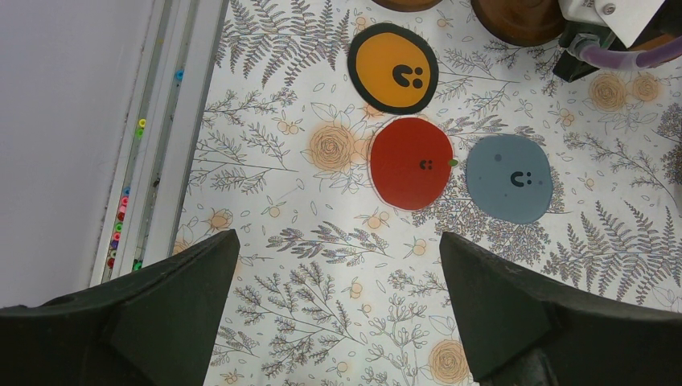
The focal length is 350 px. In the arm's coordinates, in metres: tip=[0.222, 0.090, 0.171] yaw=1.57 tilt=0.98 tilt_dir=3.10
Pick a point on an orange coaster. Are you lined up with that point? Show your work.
Orange coaster: pixel (392, 56)
Going straight down, the gripper lands at: (327, 237)
Error right in the picture ≈ 0.059 m
Error up in the picture ≈ 0.169 m
Picture right, in the arm's axes = (cos(yaw), sin(yaw)) = (cos(1.57), sin(1.57)) = (0.001, 1.000)
Picture up, in the arm's axes = (-sin(yaw), cos(yaw)) = (-1.000, 0.001)
Move = error right · picture right + error up · picture up = 0.059 · (0.001, 1.000) + 0.169 · (-1.000, 0.001) = (-0.169, 0.059) m
New position = tip + move = (0.222, 0.090) + (-0.169, 0.059) = (0.053, 0.149) m
Length of the move = √((-0.169)² + 0.059²) = 0.179 m
Lined up (within 0.02 m)? 0.179 ≥ 0.02, so no
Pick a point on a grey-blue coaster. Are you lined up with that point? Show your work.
Grey-blue coaster: pixel (510, 186)
Going straight down, the gripper lands at: (327, 237)
Error right in the picture ≈ 0.172 m
Error up in the picture ≈ 0.048 m
Picture right, in the arm's axes = (cos(yaw), sin(yaw)) = (cos(1.57), sin(1.57)) = (0.001, 1.000)
Picture up, in the arm's axes = (-sin(yaw), cos(yaw)) = (-1.000, 0.001)
Move = error right · picture right + error up · picture up = 0.172 · (0.001, 1.000) + 0.048 · (-1.000, 0.001) = (-0.048, 0.172) m
New position = tip + move = (0.222, 0.090) + (-0.048, 0.172) = (0.174, 0.262) m
Length of the move = √((-0.048)² + 0.172²) = 0.179 m
Lined up (within 0.02 m)? 0.179 ≥ 0.02, so no
